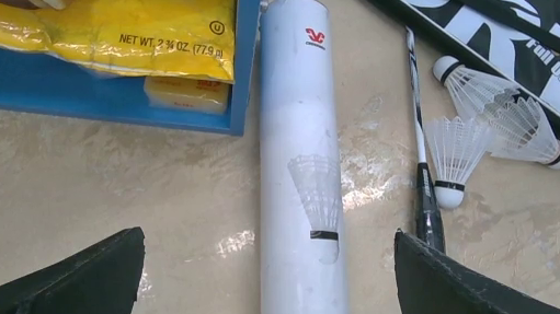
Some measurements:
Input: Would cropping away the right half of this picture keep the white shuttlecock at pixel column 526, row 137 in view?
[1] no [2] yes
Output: [1] no
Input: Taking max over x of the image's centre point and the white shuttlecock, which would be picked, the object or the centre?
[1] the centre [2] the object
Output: [2] the object
